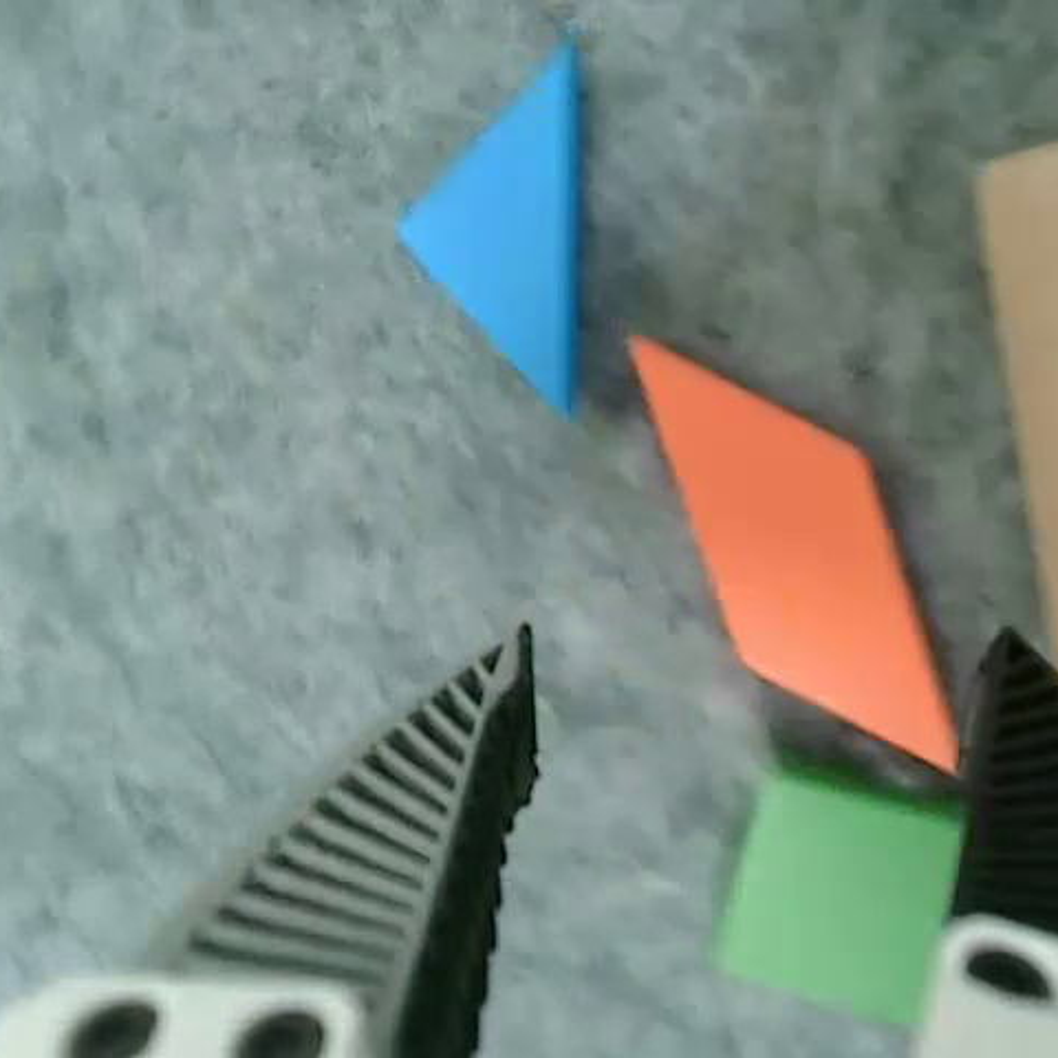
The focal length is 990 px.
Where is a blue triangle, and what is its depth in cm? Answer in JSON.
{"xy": [512, 219], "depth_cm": 13.4}
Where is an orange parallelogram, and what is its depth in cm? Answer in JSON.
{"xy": [799, 538], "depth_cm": 13.6}
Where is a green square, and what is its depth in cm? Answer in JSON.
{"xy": [840, 891], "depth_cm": 14.4}
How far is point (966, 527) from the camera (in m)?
0.143
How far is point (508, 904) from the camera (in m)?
0.163
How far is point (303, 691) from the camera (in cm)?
15.9
